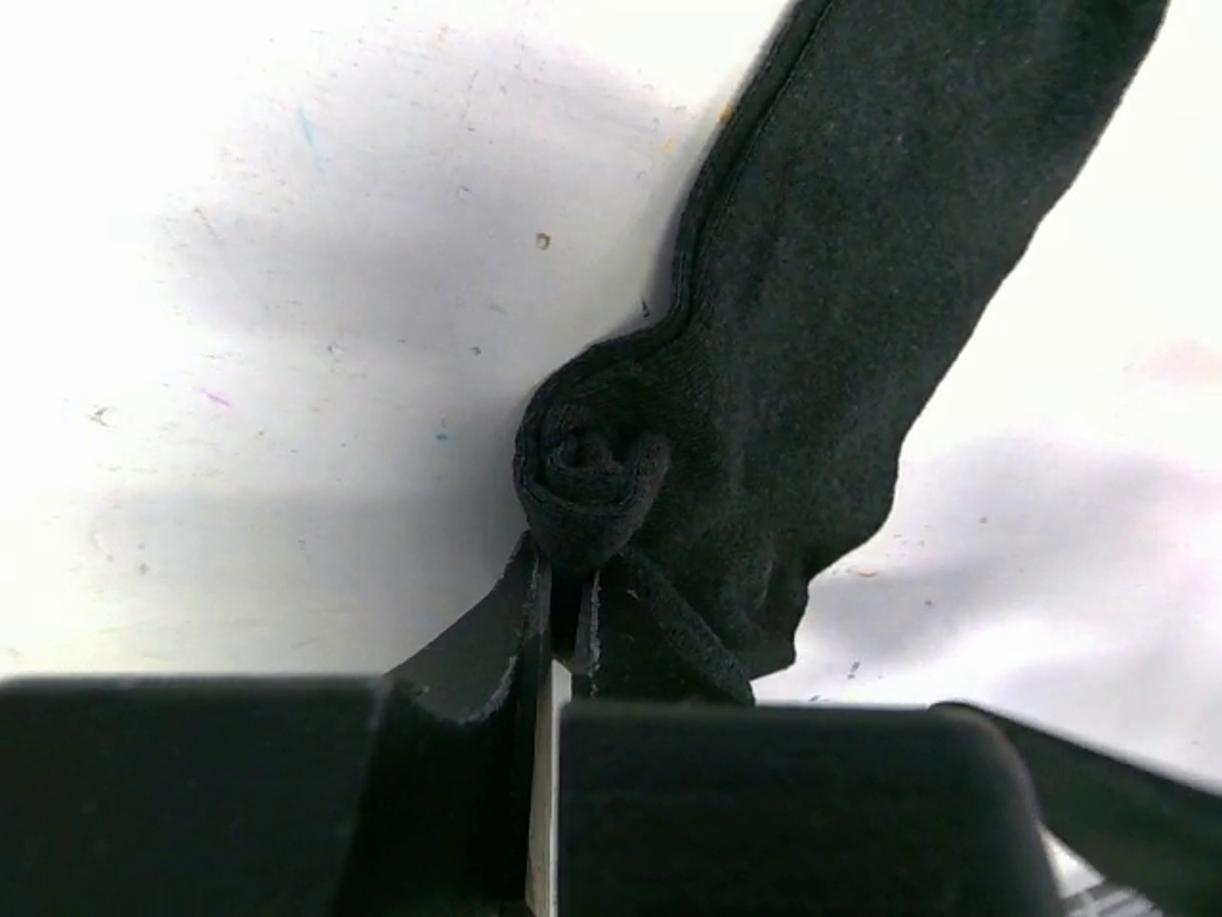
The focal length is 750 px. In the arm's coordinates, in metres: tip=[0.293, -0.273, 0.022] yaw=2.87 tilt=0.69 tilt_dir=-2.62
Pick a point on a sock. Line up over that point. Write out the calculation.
Sock: at (902, 142)
Where the gripper would land: (552, 527)
Error right in the picture ≈ 0.079 m
Error up in the picture ≈ 0.076 m
Picture right, in the arm's axes = (cos(yaw), sin(yaw)) = (cos(2.87), sin(2.87)) = (-0.963, 0.268)
Picture up, in the arm's axes = (-sin(yaw), cos(yaw)) = (-0.268, -0.963)
Move = error right × picture right + error up × picture up = 0.079 × (-0.963, 0.268) + 0.076 × (-0.268, -0.963) = (-0.096, -0.052) m
Target = tip + move = (0.293, -0.273) + (-0.096, -0.052) = (0.197, -0.325) m
Distance to move = √((-0.096)² + (-0.052)²) = 0.109 m
Lined up before the move (within 0.02 m)? 0.109 ≥ 0.02, so no
